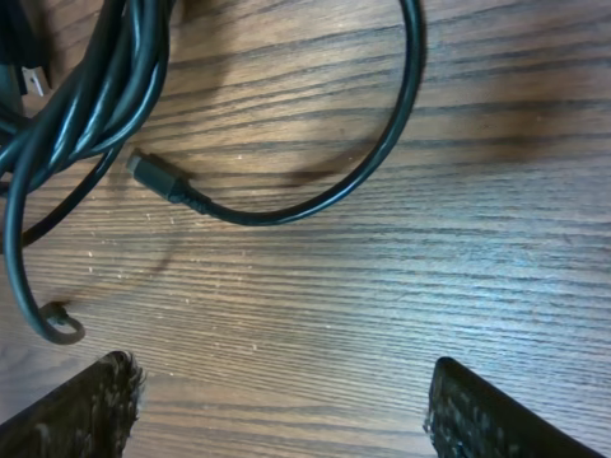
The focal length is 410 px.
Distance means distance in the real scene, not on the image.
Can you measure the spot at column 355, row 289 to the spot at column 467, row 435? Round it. Around 8 centimetres.
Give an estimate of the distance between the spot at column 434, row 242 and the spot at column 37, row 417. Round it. Around 11 centimetres.
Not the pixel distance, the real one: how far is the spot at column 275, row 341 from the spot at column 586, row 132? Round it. Around 14 centimetres.
